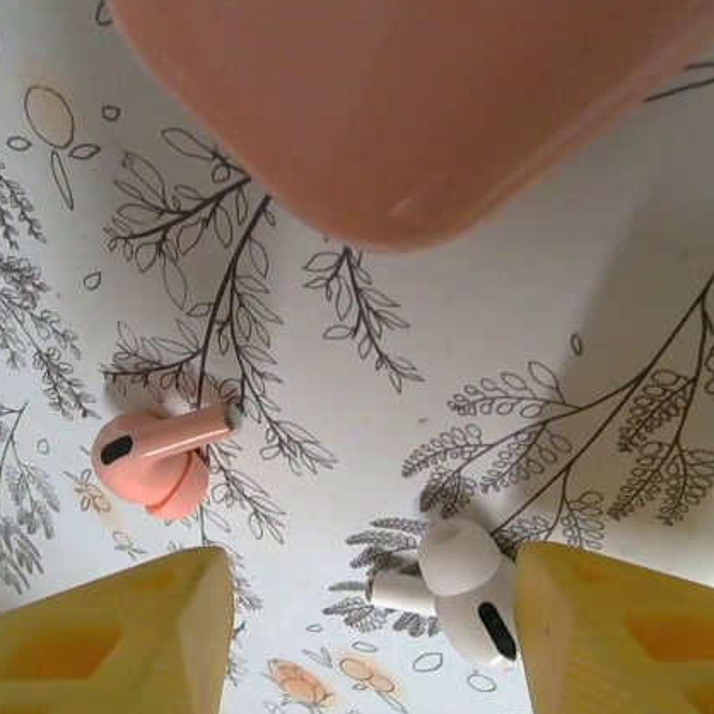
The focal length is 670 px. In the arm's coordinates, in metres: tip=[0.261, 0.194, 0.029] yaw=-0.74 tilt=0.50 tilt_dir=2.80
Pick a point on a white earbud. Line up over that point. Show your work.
White earbud: pixel (463, 583)
Going straight down, the gripper lands at: (422, 483)
Offset right in the image ≈ 0.010 m
Offset up in the image ≈ -0.011 m
Image right, in the arm's axes = (cos(yaw), sin(yaw)) = (cos(-0.74), sin(-0.74)) = (0.738, -0.674)
Image up, in the arm's axes = (-sin(yaw), cos(yaw)) = (0.674, 0.738)
Move = offset right × image right + offset up × image up = 0.010 × (0.738, -0.674) + (-0.011) × (0.674, 0.738) = (0.000, -0.015) m
Target = tip + move = (0.261, 0.194) + (0.000, -0.015) = (0.261, 0.179) m
Length of the move = √(0.000² + (-0.015)²) = 0.015 m
Lined up before moving (within 0.02 m)? 0.015 < 0.02, so yes
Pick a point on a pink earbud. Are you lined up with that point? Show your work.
Pink earbud: pixel (156, 455)
Going straight down, the gripper lands at: (422, 483)
Offset right in the image ≈ -0.042 m
Offset up in the image ≈ 0.001 m
Image right, in the arm's axes = (cos(yaw), sin(yaw)) = (cos(-0.74), sin(-0.74)) = (0.738, -0.674)
Image up, in the arm's axes = (-sin(yaw), cos(yaw)) = (0.674, 0.738)
Move = offset right × image right + offset up × image up = -0.042 × (0.738, -0.674) + 0.001 × (0.674, 0.738) = (-0.030, 0.029) m
Target = tip + move = (0.261, 0.194) + (-0.030, 0.029) = (0.231, 0.223) m
Length of the move = √((-0.030)² + 0.029²) = 0.042 m
Lined up (within 0.02 m)? 0.042 ≥ 0.02, so no
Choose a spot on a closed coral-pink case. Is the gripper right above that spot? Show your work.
Closed coral-pink case: pixel (446, 48)
Going straight down, the gripper lands at: (422, 483)
Offset right in the image ≈ 0.003 m
Offset up in the image ≈ 0.069 m
Image right, in the arm's axes = (cos(yaw), sin(yaw)) = (cos(-0.74), sin(-0.74)) = (0.738, -0.674)
Image up, in the arm's axes = (-sin(yaw), cos(yaw)) = (0.674, 0.738)
Move = offset right × image right + offset up × image up = 0.003 × (0.738, -0.674) + 0.069 × (0.674, 0.738) = (0.049, 0.049) m
Target = tip + move = (0.261, 0.194) + (0.049, 0.049) = (0.310, 0.243) m
Length of the move = √(0.049² + 0.049²) = 0.069 m
Lined up (within 0.02 m)? 0.069 ≥ 0.02, so no
